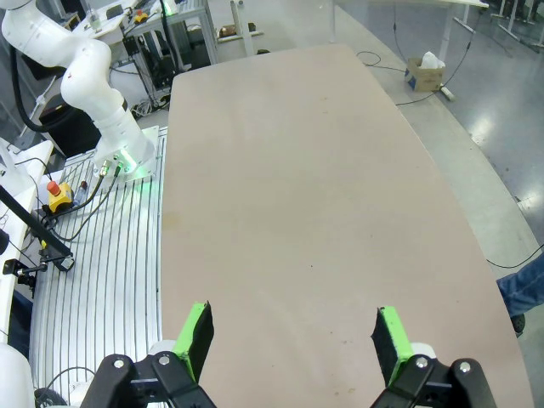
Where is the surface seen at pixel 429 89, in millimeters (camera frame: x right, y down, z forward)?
(1318, -1039, 2158)

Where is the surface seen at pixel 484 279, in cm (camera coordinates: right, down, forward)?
(39.1, 11.9, 45.3)

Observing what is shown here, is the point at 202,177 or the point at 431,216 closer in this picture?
the point at 431,216

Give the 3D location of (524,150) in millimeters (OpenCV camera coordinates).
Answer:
(2011, -512, 1788)

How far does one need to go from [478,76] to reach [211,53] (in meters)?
2.613

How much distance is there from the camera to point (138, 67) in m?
2.125

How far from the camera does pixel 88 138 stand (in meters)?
2.053

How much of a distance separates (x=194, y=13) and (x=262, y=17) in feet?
6.580

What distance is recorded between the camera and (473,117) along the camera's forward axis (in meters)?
2.013

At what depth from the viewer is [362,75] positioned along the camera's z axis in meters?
0.818

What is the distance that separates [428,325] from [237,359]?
31.6cm

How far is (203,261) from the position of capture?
0.549 m

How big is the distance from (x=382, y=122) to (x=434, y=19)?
12.661 feet

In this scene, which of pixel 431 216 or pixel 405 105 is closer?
pixel 431 216

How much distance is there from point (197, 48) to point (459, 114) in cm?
249.8

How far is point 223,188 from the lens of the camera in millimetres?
639

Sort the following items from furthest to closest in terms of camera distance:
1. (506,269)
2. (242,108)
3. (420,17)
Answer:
(420,17) > (506,269) > (242,108)

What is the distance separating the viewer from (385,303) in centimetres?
46.4

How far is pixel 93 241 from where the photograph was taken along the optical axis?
764mm

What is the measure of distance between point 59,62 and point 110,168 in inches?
14.72

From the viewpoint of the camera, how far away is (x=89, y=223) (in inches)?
31.66

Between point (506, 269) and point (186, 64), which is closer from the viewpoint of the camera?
point (506, 269)

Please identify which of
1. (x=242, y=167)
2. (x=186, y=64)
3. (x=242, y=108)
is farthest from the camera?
(x=186, y=64)
